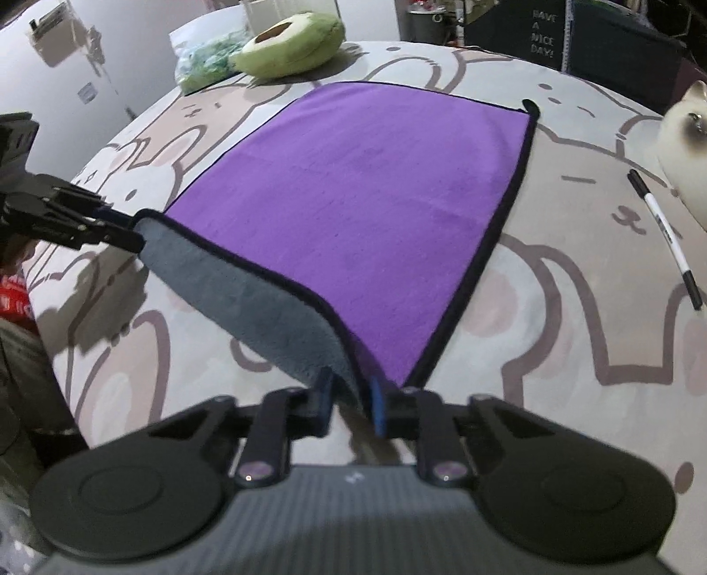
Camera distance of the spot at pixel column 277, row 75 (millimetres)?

Roughly 423 mm.

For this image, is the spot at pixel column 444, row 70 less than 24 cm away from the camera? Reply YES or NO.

NO

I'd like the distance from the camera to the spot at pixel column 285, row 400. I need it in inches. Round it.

It's roughly 4 in from the lens.

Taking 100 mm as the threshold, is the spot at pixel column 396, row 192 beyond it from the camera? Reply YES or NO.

YES

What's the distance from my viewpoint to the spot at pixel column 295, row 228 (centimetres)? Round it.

25 cm, roughly.

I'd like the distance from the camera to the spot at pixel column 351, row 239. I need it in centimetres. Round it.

Depth: 23 cm.

